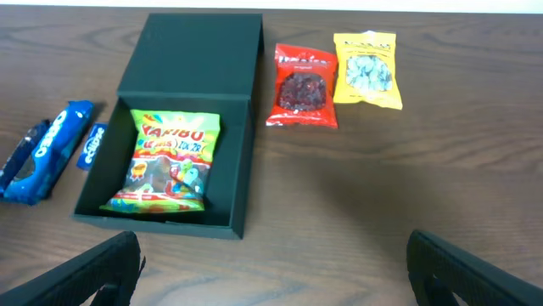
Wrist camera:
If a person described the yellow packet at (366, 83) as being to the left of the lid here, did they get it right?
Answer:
No
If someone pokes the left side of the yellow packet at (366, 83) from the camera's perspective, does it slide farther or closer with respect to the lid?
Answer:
Farther
